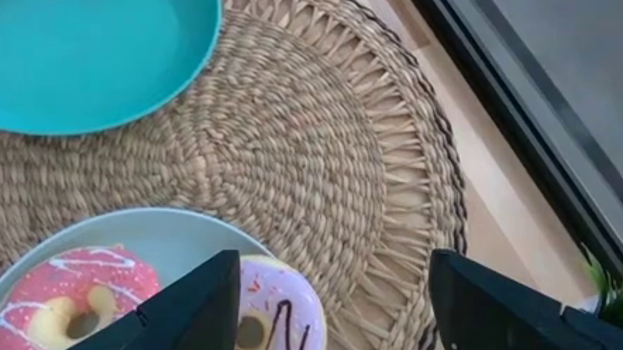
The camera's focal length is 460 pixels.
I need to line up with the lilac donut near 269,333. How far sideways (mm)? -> Maybe 27 mm to the left.
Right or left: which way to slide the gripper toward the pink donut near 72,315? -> Left.
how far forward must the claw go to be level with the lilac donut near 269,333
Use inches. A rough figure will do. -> Something like 4 in.
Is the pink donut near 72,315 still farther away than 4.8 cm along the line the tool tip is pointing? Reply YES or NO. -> YES.
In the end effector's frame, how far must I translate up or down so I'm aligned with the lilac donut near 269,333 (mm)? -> Move 91 mm down.
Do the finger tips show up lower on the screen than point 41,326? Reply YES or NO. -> NO.
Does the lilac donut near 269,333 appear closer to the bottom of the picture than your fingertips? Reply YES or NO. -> YES.
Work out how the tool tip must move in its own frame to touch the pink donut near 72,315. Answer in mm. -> It's 125 mm to the left, 79 mm down and 96 mm forward.
